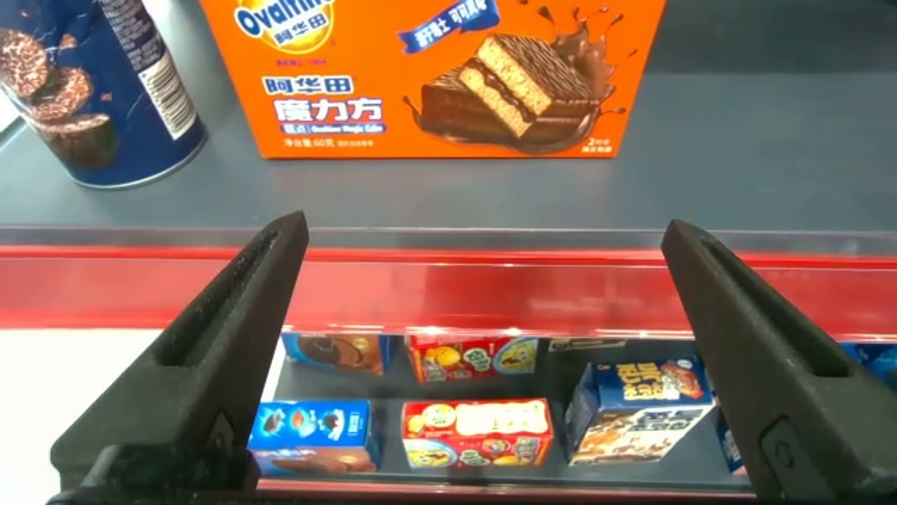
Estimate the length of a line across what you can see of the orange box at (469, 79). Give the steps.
Real span: about 18.2 cm
Edge pixels: (231, 79), (639, 79)
Span in the image = 639 - 231 = 408 px
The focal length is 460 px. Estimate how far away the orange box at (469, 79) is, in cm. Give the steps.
Depth = focal length * real span / span in the image = 460 * 18.2 / 408 = 20.5 cm
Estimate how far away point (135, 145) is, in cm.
20.6
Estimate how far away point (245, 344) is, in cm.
8.8
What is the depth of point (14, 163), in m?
0.23
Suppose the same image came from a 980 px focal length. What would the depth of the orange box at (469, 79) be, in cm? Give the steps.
Depth = focal length * real span / span in the image = 980 * 18.2 / 408 = 43.7 cm
